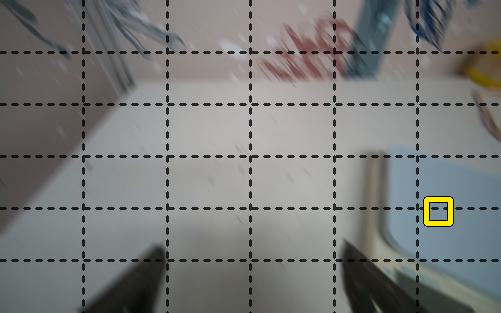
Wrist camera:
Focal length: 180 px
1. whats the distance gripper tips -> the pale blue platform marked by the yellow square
18 cm
